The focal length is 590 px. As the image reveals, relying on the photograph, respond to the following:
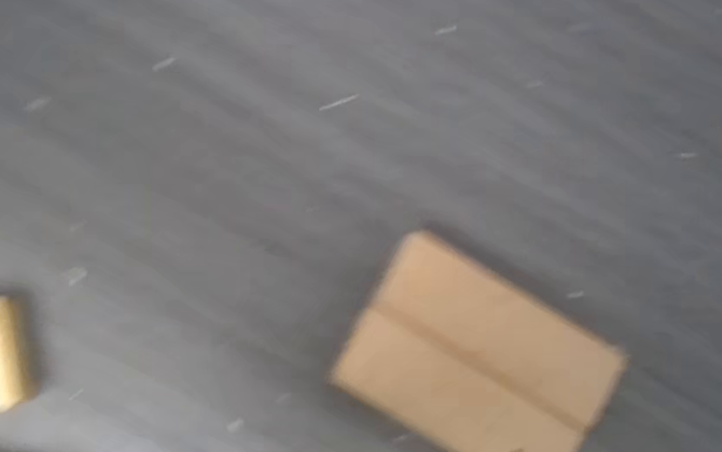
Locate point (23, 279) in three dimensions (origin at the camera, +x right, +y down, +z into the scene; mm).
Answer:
(-108, 15, 173)

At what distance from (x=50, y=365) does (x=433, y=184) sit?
13.4 centimetres

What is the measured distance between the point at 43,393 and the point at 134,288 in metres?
0.043

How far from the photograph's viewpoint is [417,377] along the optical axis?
173 mm

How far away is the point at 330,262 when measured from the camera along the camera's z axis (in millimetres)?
190

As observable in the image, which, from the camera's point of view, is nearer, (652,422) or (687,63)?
(652,422)

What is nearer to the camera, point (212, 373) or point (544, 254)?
point (212, 373)

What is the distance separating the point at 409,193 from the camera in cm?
19.8

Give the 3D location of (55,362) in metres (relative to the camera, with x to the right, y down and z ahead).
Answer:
(-0.097, 0.040, 0.170)

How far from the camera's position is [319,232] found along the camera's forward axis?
19.1cm

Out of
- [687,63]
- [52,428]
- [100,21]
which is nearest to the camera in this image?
[52,428]

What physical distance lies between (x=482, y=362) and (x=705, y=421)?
80 millimetres

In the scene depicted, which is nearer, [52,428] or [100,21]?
[52,428]

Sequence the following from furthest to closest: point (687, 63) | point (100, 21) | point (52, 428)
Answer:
point (687, 63)
point (100, 21)
point (52, 428)

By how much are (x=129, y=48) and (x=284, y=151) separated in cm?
5.9

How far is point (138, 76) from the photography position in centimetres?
19.1

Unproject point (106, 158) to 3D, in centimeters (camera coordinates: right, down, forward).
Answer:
(-8.2, -2.0, 18.5)

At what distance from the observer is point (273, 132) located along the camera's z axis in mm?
195

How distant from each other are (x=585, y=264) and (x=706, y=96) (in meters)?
0.064

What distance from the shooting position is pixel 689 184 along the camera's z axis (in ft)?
0.700

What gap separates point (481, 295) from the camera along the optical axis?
0.593ft

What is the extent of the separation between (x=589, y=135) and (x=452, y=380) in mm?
89

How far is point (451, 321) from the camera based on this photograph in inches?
6.99
